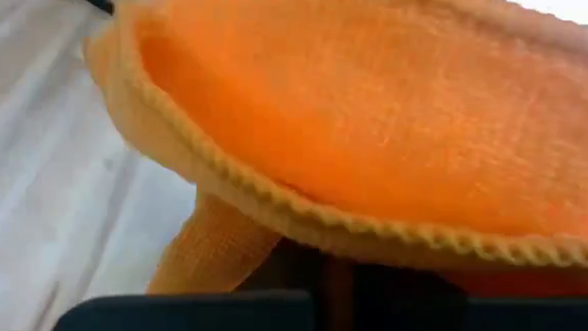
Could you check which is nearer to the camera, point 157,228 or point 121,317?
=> point 121,317
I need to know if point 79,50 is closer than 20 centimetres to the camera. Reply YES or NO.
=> NO
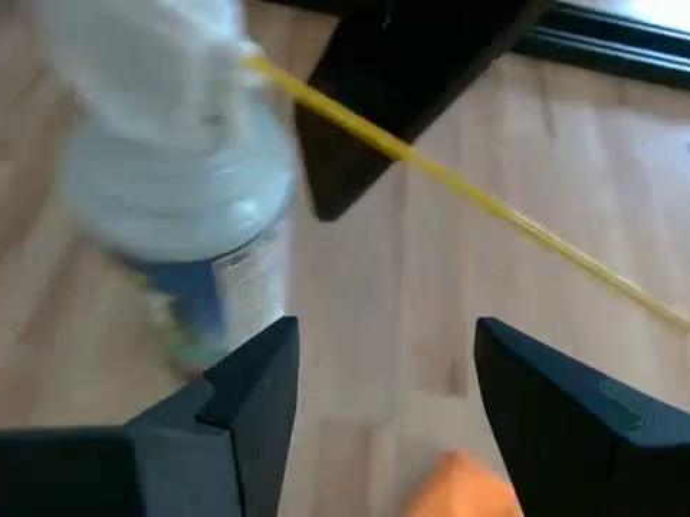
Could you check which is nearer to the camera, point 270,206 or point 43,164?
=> point 270,206
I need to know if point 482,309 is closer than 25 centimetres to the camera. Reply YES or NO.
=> NO
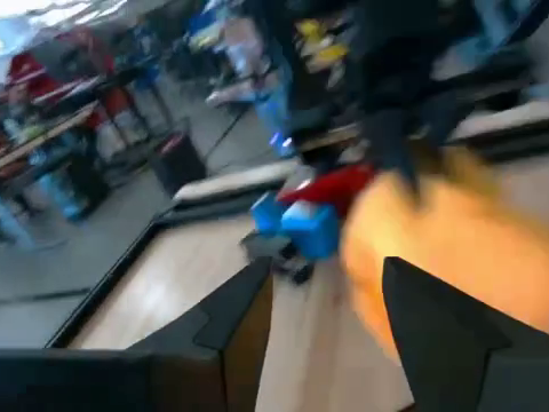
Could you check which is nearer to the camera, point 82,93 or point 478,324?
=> point 478,324
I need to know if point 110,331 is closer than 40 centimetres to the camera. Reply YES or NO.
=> NO
